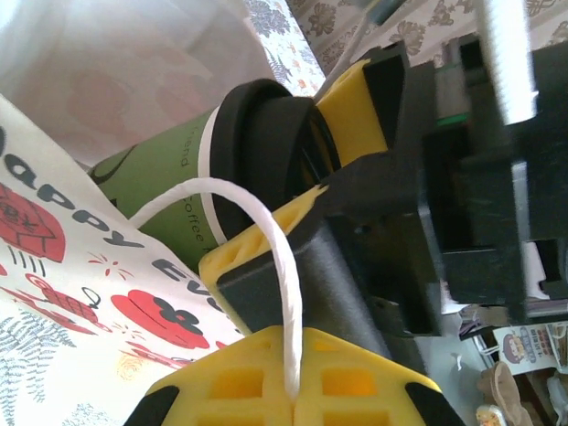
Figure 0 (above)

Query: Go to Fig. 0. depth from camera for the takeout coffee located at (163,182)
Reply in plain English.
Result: Depth: 13.0 cm.
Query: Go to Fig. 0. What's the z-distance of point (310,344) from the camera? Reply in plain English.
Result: I'd say 8.0 cm.
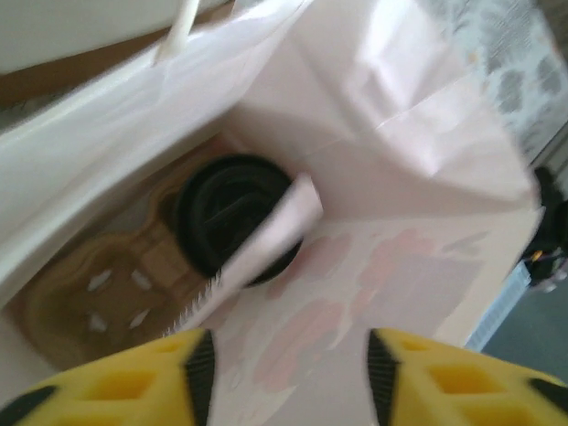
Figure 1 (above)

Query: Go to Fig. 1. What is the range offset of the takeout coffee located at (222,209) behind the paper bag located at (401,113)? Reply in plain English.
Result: Just about 8.5 cm.
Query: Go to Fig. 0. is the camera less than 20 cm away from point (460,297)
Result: Yes.
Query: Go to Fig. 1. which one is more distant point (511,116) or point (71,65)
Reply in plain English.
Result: It would be point (511,116).
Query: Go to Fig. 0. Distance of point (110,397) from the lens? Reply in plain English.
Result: Estimated at 32.1 cm.
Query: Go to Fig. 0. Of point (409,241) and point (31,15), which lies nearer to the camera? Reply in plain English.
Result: I'd say point (409,241).
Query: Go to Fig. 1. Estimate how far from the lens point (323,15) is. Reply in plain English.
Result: The depth is 13.5 cm.
